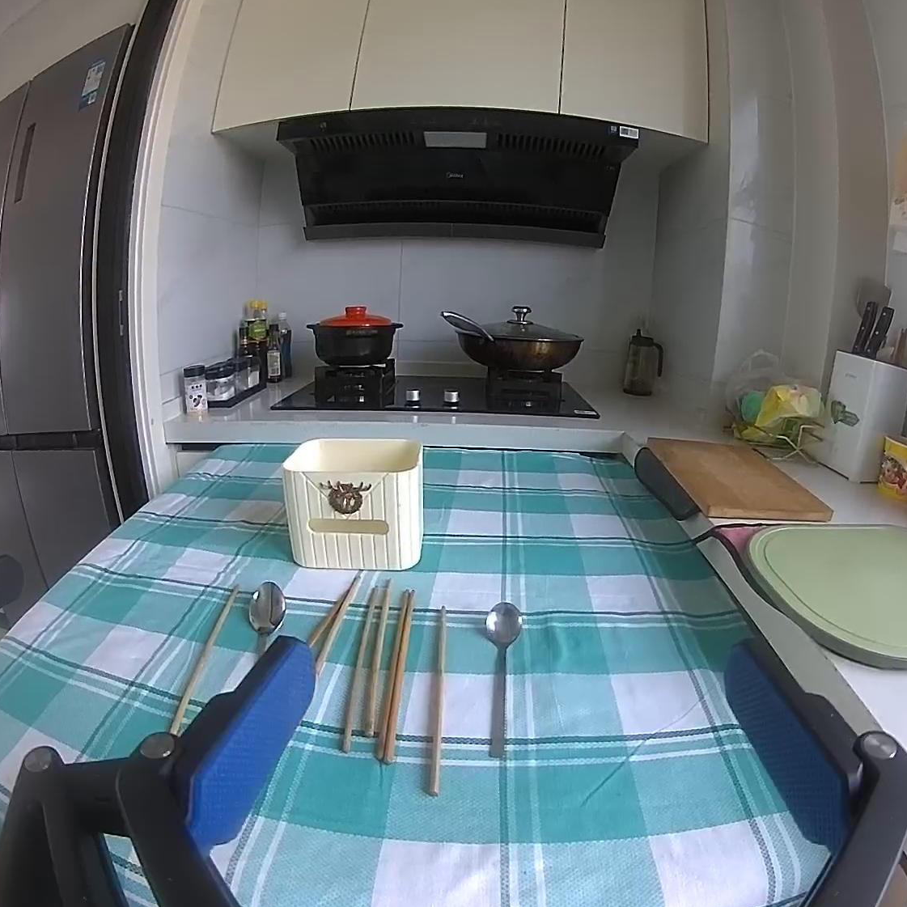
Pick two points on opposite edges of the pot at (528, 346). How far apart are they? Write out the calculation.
True size ≈ 30.2 cm
Opposite edges: (457, 333), (581, 343)
Apparent size = √((581 − 457)² + (343 − 333)²) = 124 px
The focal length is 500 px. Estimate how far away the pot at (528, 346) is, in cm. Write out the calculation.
Depth = focal length × true size ÷ apparent size = 500 × 30.2 ÷ 124 = 121.8 cm
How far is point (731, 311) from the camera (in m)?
1.016
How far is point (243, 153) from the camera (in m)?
1.029
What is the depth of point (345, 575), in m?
0.560
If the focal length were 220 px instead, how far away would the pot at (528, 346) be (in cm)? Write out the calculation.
Depth = focal length × true size ÷ apparent size = 220 × 30.2 ÷ 124 = 53.6 cm
